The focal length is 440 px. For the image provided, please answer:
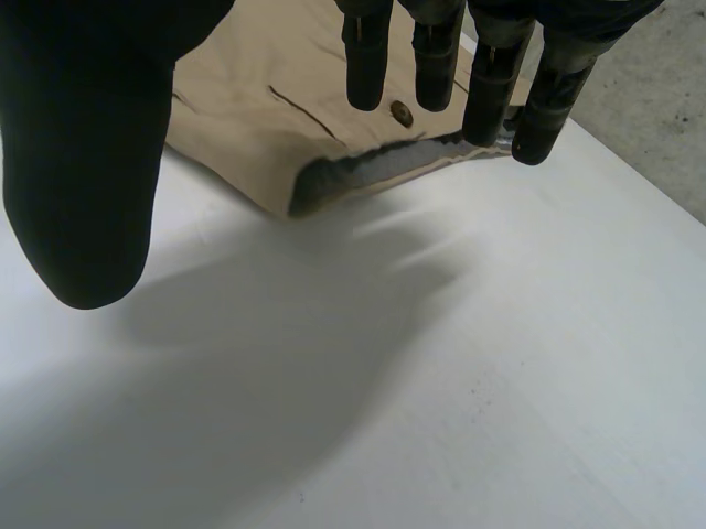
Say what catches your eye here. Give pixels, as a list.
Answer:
- button (403, 112)

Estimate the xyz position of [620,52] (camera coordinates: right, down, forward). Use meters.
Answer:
(0.354, -0.272, 0.561)

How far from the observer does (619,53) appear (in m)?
0.562

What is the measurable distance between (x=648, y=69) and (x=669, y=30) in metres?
0.045

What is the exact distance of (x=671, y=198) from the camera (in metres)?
0.566

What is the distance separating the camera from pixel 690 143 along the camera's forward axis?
0.541 meters

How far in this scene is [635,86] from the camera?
560 mm

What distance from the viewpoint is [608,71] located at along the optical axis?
0.575 meters

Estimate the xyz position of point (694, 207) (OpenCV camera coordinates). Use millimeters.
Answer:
(445, -69, 555)

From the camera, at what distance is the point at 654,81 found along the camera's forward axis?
1.793 ft

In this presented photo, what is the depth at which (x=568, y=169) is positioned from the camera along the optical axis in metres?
0.494

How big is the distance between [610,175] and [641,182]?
0.209 feet

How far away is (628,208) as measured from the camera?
0.490 m
